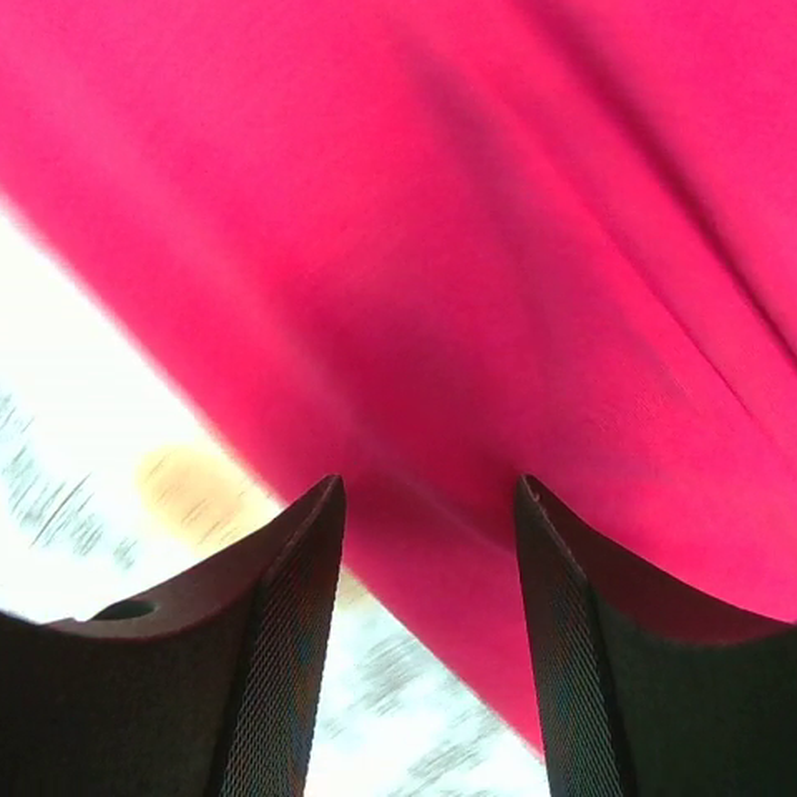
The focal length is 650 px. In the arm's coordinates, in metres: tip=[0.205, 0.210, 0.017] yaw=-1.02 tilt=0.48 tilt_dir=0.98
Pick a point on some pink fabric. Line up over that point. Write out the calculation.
Pink fabric: pixel (630, 249)
Going straight down, the gripper lands at: (434, 473)
Error right in the image ≈ 0.040 m
Error up in the image ≈ 0.053 m
Image right, in the arm's axes = (cos(yaw), sin(yaw)) = (cos(-1.02), sin(-1.02)) = (0.523, -0.852)
Image up, in the arm's axes = (-sin(yaw), cos(yaw)) = (0.852, 0.523)
Move = error right × image right + error up × image up = 0.040 × (0.523, -0.852) + 0.053 × (0.852, 0.523) = (0.066, -0.006) m
Goal = tip + move = (0.205, 0.210) + (0.066, -0.006) = (0.271, 0.204) m
Length of the move = √(0.066² + (-0.006)²) = 0.066 m
Lined up before the move (within 0.02 m)? 0.066 ≥ 0.02, so no
